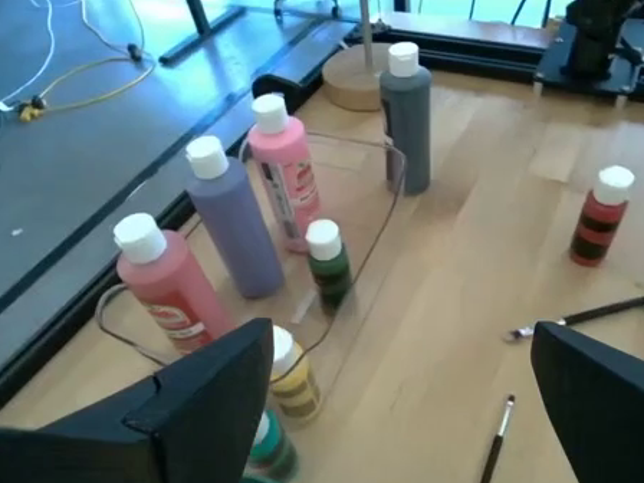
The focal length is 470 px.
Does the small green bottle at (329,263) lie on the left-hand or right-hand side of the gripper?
Left.
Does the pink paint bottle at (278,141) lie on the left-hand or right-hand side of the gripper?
Left.
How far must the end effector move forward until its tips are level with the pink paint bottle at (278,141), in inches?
Roughly 12.0 in.
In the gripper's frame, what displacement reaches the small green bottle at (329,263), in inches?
Left by 1.3 in, down by 3.1 in, forward by 10.2 in.
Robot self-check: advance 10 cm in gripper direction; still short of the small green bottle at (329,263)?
Yes.
